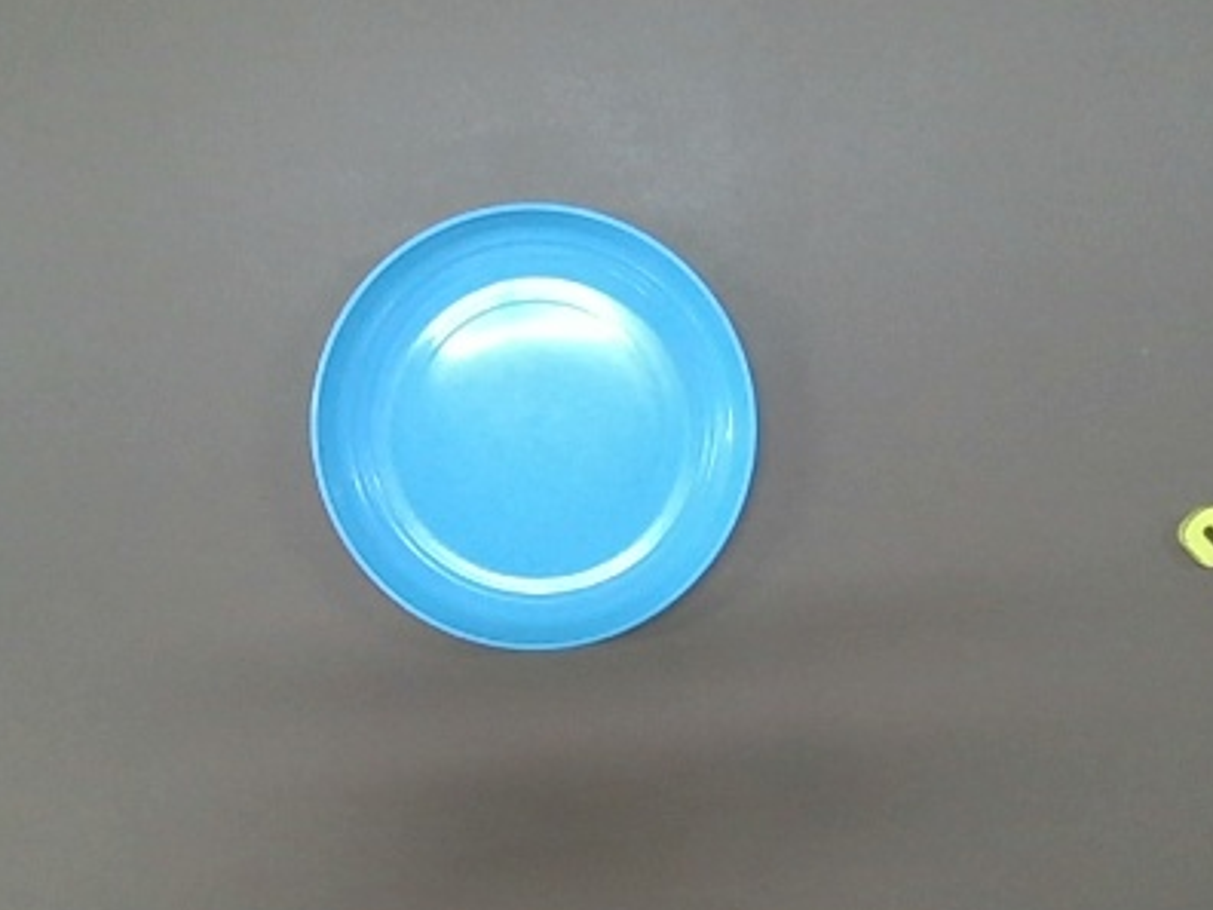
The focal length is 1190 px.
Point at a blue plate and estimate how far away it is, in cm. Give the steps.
Pixel: (534, 399)
Edges: (313, 427), (755, 427)
Apparent span = 755 - 313 = 442 px
Physical span ≈ 19.6 cm
Distance = focal length × physical span / apparent span = 1190 × 19.6 / 442 = 52.8 cm
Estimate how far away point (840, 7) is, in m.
0.520
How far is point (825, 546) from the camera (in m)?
0.550
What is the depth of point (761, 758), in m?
0.563
